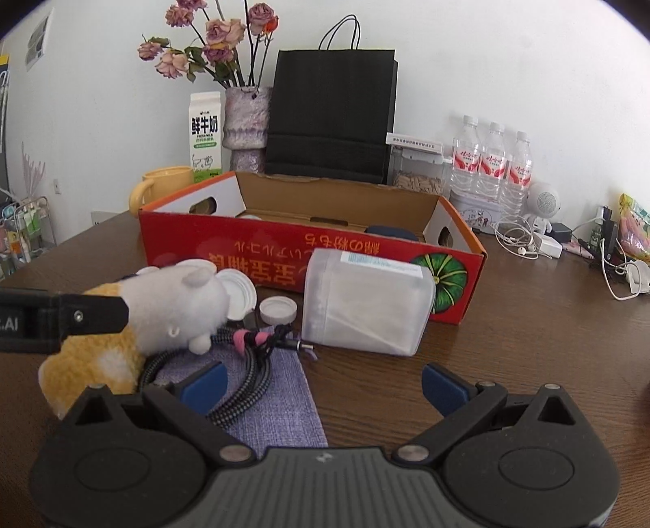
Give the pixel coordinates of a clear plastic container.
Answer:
[366, 301]

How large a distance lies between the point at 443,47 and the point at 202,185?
58.8 cm

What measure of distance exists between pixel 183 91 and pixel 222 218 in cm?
75.6

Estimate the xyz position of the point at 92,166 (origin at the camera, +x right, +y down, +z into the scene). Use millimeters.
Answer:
(-977, -534, 902)

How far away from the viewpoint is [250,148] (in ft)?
1.98

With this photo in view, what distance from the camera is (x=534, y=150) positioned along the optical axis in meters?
0.51

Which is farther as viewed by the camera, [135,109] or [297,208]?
[135,109]

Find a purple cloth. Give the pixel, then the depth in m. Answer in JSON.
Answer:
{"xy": [276, 402], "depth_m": 0.165}

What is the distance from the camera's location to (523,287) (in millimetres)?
339

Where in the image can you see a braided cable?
[248,380]

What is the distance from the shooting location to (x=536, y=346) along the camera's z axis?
236 mm

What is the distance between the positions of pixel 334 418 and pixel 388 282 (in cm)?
9.1

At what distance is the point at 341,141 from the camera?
21.43 inches

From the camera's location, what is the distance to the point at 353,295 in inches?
7.70

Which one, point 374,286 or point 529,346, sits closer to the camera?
point 374,286

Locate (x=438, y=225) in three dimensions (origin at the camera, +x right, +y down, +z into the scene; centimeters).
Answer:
(15.1, -9.1, 37.9)

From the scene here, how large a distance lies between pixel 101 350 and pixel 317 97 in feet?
1.92

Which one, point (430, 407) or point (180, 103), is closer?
point (430, 407)

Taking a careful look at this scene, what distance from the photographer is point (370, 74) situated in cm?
46.0

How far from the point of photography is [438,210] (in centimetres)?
39.6
